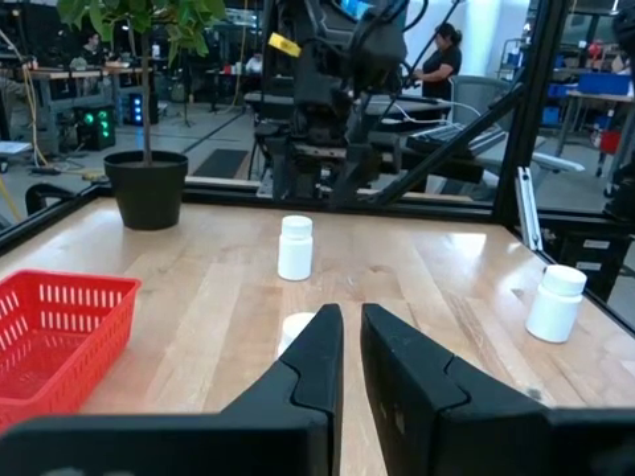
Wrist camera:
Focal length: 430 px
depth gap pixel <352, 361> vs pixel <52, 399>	5 inches
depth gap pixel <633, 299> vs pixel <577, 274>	72 inches
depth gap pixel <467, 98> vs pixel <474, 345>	56 inches
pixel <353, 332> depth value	16 inches
